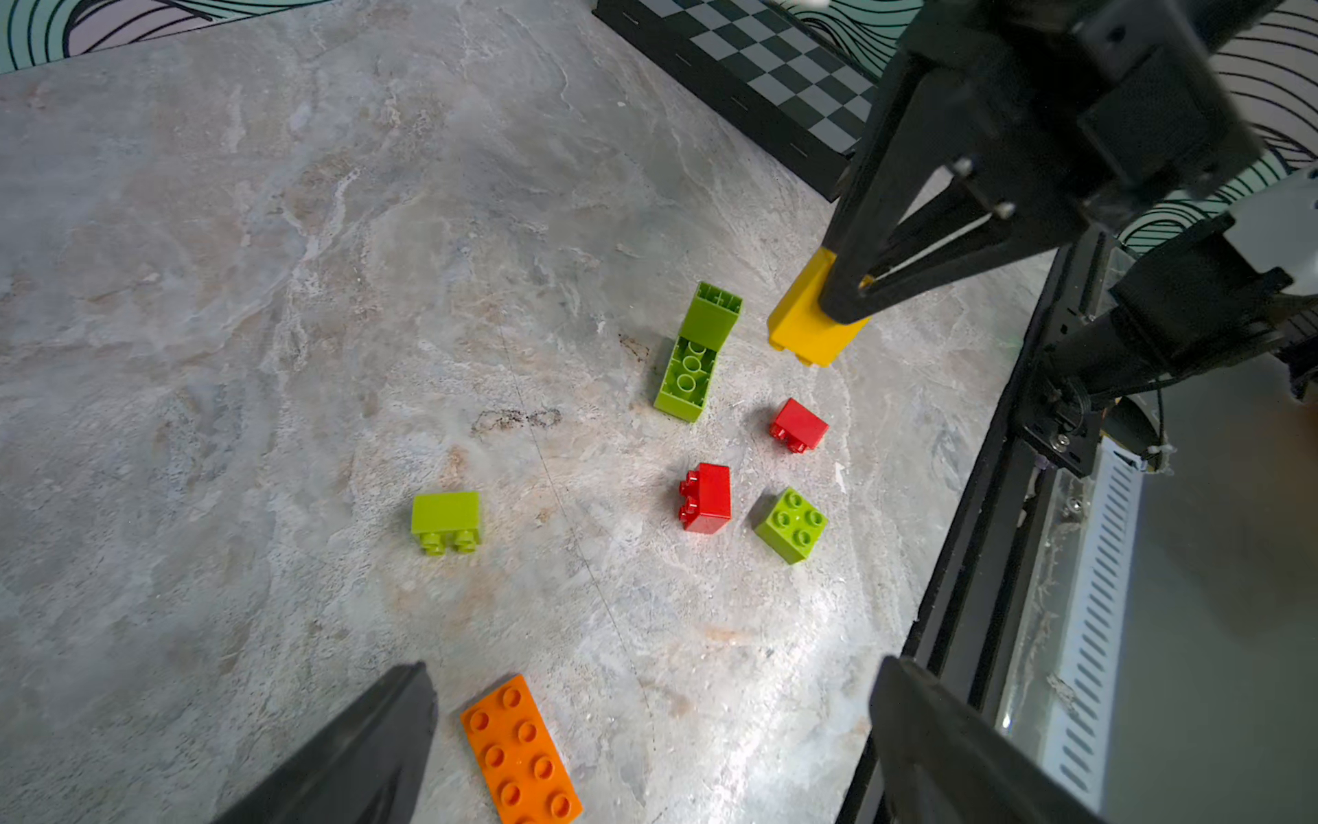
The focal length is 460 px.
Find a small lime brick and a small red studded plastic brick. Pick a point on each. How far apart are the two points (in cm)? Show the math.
Small lime brick: at (793, 524), depth ≈ 29.0 cm
Small red studded plastic brick: at (798, 427), depth ≈ 31.5 cm
Difference in the image plane ≈ 5.8 cm
Depth difference = 31.5 - 29.0 = 2.5 cm
Distance = sqrt(difference in the image plane^2 + depth difference^2) = sqrt(5.8^2 + 2.5^2) = 6.3 cm
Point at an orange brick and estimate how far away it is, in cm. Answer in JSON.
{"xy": [533, 794], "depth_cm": 21.1}
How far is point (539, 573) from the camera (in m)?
0.262
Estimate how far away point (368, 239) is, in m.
0.333
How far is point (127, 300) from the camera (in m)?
0.276
